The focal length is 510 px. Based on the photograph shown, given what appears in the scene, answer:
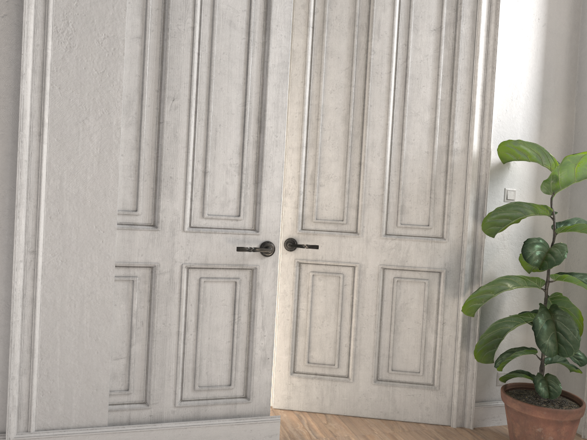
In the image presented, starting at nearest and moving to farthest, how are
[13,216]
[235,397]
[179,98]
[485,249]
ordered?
[13,216] → [179,98] → [235,397] → [485,249]

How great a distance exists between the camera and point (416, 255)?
292cm

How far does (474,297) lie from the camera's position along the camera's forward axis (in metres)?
2.65

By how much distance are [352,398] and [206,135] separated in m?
1.72

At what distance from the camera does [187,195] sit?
244 cm

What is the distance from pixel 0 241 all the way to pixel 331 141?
1.78 meters

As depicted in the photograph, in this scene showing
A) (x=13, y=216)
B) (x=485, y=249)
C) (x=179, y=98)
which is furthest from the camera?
(x=485, y=249)

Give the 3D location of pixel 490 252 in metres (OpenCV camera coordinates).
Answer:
(1.14, 0.17, 2.94)

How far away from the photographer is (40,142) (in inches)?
87.7

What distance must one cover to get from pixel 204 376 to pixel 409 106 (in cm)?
186

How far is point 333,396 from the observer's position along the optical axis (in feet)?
9.81

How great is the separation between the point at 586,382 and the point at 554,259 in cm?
98

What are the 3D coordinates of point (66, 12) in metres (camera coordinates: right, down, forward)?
(-1.00, -0.93, 2.25)

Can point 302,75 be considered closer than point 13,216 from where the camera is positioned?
No

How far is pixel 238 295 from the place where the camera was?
2553 millimetres

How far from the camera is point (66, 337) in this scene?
230 centimetres

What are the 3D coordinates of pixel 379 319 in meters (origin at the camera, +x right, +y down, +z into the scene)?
(0.50, 0.56, 2.96)

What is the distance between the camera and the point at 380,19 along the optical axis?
2918mm

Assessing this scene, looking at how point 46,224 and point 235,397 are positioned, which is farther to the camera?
point 235,397

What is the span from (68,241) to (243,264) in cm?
81

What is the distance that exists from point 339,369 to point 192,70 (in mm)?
1854

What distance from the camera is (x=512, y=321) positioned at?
2.69 m

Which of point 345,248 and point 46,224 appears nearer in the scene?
point 46,224
